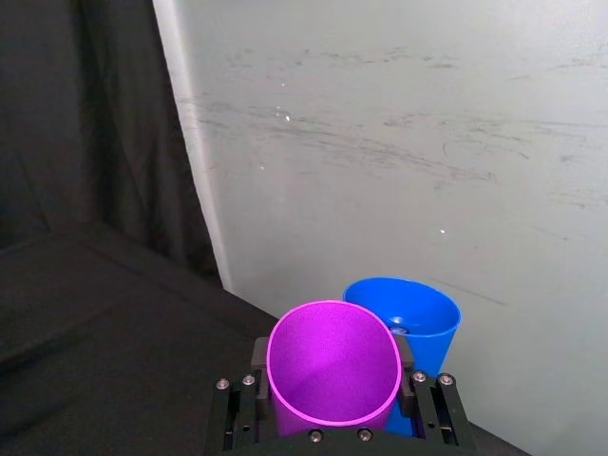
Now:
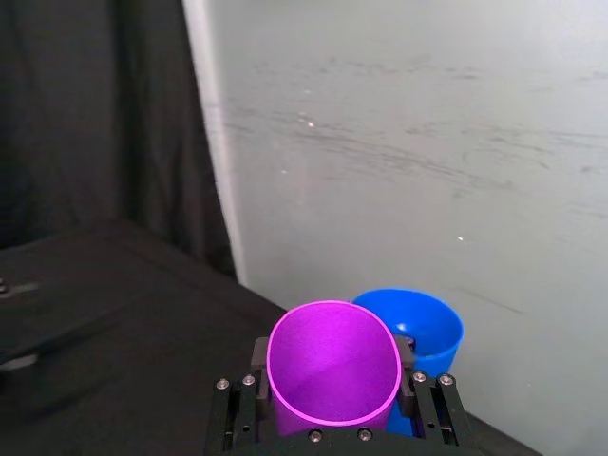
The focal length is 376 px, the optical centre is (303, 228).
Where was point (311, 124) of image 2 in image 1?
[287, 118]
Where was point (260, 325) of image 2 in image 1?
[241, 329]
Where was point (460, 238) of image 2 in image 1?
[442, 231]
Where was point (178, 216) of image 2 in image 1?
[155, 216]
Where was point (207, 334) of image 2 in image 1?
[184, 342]
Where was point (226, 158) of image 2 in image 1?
[203, 155]
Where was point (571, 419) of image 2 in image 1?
[555, 407]
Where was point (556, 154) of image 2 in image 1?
[535, 143]
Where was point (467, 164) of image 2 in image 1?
[447, 156]
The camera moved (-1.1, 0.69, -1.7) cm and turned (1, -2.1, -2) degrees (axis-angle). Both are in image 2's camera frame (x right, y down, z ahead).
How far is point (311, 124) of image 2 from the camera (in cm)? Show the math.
Same point in image 1: (287, 118)
Lens distortion: small
Without the rotation = (287, 118) rotated by (-1, 2.1, 2) degrees = (305, 125)
Disparity in x = 305 - 311 = -6 px, too small to triangulate
Depth by eye: about 72.4 cm
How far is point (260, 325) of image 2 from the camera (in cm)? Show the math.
Same point in image 1: (241, 329)
Lens distortion: small
Without the rotation = (241, 329) rotated by (-1, 2.1, 2) degrees = (251, 334)
Disparity in x = 251 - 260 = -9 px, too small to triangulate
Depth by eye: about 47.4 cm
